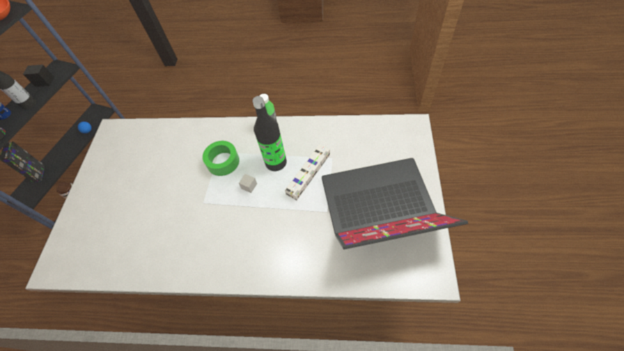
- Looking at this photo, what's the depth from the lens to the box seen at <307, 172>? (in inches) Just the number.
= 44.5
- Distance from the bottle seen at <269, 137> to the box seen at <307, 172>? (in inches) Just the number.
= 7.2
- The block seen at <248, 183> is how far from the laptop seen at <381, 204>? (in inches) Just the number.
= 16.7
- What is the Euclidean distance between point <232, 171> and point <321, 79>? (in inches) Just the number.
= 51.2
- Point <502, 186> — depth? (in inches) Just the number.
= 70.7
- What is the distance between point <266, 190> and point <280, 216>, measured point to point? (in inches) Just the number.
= 4.2
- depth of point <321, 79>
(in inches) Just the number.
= 90.2
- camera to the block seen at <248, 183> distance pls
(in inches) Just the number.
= 44.1
